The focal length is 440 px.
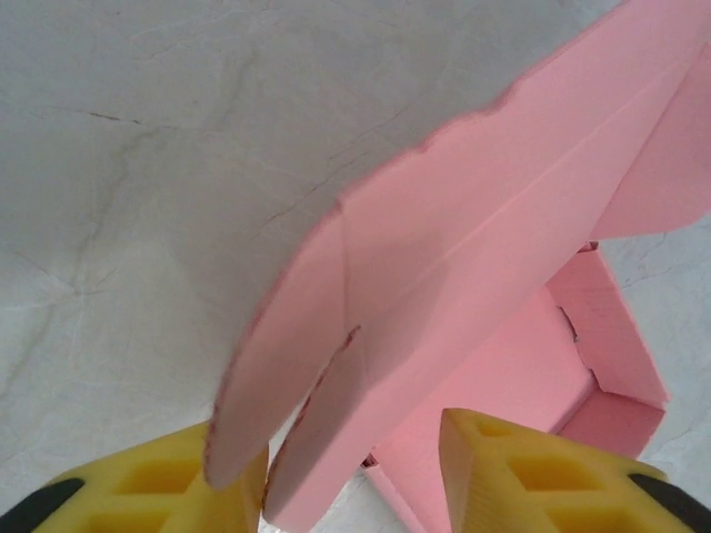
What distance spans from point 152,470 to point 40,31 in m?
0.171

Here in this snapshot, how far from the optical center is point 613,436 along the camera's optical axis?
24.6 cm

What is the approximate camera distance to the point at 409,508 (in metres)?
0.204

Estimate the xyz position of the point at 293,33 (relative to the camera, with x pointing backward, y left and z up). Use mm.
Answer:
(-199, 25, 107)

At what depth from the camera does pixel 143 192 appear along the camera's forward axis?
17.2 cm

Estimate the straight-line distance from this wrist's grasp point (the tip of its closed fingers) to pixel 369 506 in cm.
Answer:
14.0

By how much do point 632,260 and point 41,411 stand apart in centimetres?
33.4

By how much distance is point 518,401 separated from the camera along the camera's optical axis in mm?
245

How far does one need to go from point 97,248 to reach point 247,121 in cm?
8.0

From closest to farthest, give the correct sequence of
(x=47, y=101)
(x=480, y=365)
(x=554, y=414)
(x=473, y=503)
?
(x=473, y=503) → (x=47, y=101) → (x=480, y=365) → (x=554, y=414)

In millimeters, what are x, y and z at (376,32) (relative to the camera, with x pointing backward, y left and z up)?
(-216, -13, 117)

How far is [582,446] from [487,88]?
0.219 metres

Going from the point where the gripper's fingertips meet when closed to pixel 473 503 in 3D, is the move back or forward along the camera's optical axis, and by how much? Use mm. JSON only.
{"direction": "back", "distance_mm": 21}

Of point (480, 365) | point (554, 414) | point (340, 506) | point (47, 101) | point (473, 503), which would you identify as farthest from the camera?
point (554, 414)

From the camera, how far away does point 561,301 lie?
0.250 m

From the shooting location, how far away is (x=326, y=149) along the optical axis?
204 millimetres

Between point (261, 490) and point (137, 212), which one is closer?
point (261, 490)

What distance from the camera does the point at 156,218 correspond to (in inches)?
6.84

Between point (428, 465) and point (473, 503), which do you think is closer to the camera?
point (473, 503)

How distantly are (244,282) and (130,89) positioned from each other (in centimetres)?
8.9

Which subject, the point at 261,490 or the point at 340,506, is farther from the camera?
the point at 340,506

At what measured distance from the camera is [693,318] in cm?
31.4

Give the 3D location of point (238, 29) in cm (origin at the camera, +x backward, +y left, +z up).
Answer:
(-18.9, 4.8, 10.4)

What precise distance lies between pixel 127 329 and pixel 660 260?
1.089ft

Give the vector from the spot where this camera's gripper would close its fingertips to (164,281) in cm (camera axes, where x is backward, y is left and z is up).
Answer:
(-8.2, 7.5, 3.0)

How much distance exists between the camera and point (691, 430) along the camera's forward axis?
12.19 inches

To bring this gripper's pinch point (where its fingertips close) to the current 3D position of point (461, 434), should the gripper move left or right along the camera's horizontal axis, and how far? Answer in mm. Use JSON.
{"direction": "right", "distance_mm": 19}
